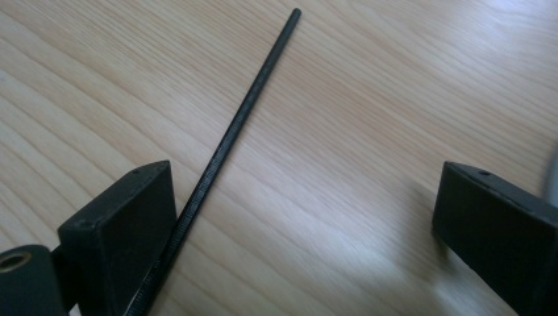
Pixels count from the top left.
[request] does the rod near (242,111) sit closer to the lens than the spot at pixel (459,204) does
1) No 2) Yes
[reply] 1
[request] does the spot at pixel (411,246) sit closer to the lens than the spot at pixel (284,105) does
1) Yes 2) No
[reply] 1
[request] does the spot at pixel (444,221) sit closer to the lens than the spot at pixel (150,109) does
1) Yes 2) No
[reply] 1
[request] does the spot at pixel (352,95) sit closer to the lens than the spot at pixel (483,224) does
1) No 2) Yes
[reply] 1
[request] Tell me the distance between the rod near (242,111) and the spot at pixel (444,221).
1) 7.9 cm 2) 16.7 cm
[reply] 1
